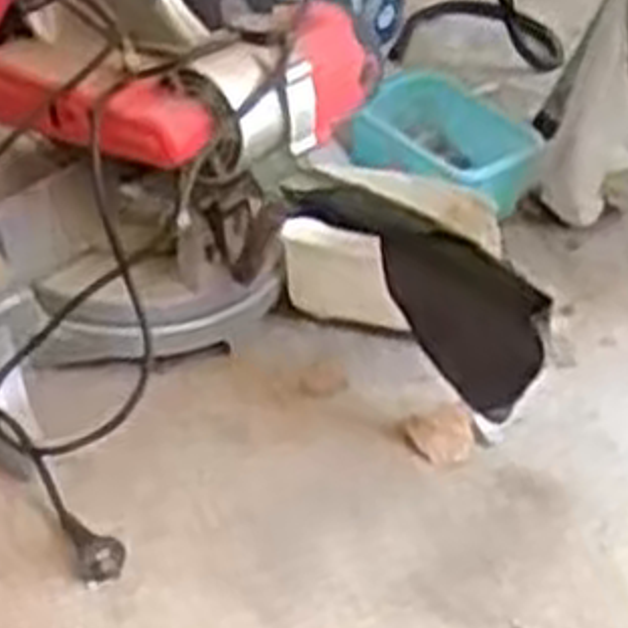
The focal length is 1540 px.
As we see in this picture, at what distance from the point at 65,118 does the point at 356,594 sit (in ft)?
1.372

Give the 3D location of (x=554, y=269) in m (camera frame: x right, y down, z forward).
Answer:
(0.225, -0.042, 1.461)

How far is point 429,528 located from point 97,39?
17.92 inches

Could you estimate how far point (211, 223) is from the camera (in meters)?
1.225

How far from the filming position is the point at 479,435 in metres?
1.267

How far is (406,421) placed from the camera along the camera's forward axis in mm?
1264

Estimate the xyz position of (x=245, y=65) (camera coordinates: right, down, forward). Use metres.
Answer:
(-0.051, -0.185, 1.140)

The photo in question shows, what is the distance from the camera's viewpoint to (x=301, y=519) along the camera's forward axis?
3.863 feet

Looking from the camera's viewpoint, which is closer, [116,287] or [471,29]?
[116,287]

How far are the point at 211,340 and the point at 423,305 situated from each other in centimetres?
19.5

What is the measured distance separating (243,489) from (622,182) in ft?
1.844

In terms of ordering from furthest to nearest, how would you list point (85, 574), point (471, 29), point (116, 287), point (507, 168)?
point (471, 29)
point (507, 168)
point (116, 287)
point (85, 574)

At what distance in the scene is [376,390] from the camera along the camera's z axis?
128.5 cm

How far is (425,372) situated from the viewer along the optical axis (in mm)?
1310

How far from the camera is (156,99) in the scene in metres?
1.127

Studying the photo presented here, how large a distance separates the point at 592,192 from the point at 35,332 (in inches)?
22.58

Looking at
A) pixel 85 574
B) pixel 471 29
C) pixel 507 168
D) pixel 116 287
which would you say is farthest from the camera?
pixel 471 29

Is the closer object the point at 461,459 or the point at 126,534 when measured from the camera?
the point at 126,534

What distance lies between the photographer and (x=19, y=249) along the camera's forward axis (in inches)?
46.86

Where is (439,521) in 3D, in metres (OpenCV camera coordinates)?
(0.095, 0.158, 1.192)

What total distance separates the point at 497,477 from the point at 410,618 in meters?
0.173

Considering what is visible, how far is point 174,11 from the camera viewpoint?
1199 mm

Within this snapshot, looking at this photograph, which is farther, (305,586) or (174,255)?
(174,255)
